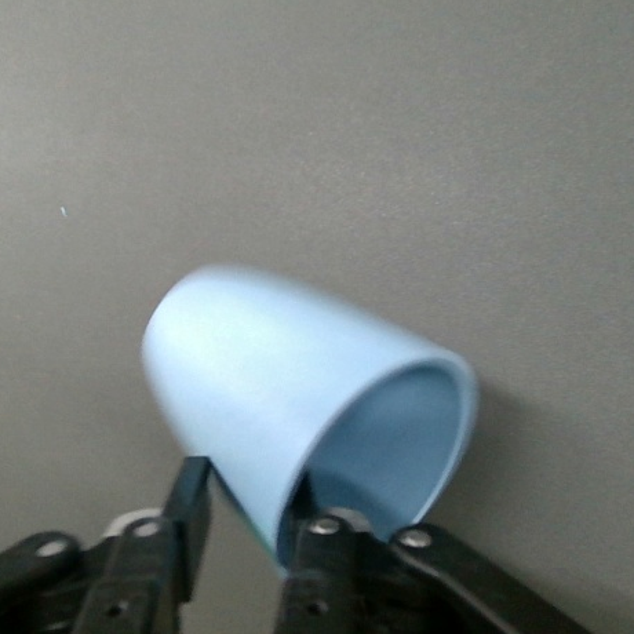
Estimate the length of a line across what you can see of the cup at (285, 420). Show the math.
Actual size ~ 11.5 cm
Opposite edges: (142, 353), (439, 492)
Size in the image = sqrt((439 - 142)**2 + (492 - 353)**2) = 328 px
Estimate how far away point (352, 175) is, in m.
0.223
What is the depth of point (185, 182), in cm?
27.6
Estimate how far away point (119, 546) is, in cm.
11.2
